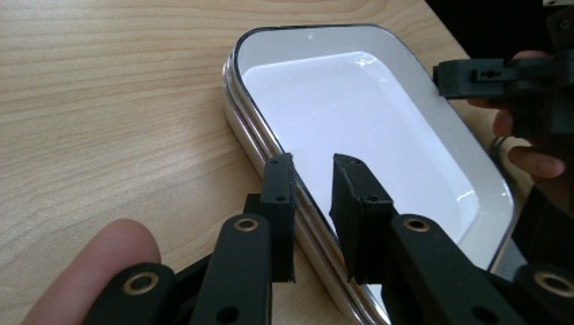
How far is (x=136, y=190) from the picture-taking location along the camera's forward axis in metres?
0.109

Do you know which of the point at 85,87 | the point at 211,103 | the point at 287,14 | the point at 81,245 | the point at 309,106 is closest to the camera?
the point at 81,245

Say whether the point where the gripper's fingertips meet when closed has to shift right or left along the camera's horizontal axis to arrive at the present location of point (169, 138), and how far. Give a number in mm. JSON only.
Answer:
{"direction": "left", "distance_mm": 60}

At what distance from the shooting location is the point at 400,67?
211mm

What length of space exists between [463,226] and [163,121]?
0.616ft

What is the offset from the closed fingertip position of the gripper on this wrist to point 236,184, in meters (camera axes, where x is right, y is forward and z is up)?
(-0.032, 0.018, -0.002)

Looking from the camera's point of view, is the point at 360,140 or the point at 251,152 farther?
the point at 360,140

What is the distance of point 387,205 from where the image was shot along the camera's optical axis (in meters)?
0.071

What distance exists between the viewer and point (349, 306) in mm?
96

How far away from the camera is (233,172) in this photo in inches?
5.28

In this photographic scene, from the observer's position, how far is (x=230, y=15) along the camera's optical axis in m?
0.181

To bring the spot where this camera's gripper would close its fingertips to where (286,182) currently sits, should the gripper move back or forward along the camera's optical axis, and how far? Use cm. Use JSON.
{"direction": "back", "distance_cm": 3.4}

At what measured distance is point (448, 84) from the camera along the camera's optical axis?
0.197m

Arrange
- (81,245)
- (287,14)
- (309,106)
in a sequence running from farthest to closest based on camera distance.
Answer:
(287,14) > (309,106) > (81,245)

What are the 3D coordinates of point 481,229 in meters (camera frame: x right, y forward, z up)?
(0.122, 0.184, -0.042)

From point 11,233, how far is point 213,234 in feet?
0.200

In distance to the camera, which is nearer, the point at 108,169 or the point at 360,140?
the point at 108,169

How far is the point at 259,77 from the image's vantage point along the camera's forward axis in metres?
0.164

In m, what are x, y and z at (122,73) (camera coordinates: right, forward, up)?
(-0.072, 0.127, 0.039)

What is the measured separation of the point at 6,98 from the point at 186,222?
2.95 inches

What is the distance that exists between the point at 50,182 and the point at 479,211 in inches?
9.19

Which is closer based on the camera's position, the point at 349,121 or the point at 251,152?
the point at 251,152

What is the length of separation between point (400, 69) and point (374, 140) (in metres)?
0.064

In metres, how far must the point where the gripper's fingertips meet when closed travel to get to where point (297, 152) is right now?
0.041

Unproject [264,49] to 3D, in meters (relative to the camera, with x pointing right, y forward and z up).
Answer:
(-0.012, 0.157, 0.061)

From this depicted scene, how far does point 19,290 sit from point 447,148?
9.29 inches

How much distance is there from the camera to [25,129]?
0.100m
